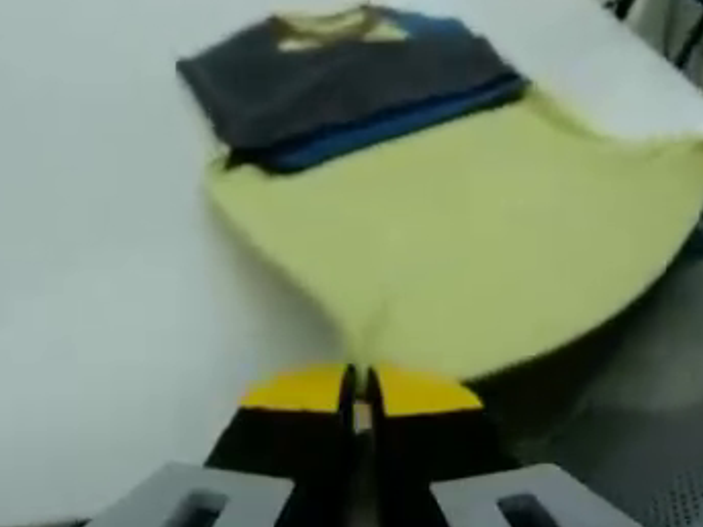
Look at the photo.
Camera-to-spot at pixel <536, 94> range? 15.5 inches
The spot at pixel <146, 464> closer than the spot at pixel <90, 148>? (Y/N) Y
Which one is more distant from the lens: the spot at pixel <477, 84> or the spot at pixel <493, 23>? the spot at pixel <493, 23>
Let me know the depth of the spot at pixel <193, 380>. 9.1 inches
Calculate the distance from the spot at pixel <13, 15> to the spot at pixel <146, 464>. 23.6 inches
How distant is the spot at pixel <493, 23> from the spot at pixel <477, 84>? 7.1 inches
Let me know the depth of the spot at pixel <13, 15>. 15.4 inches
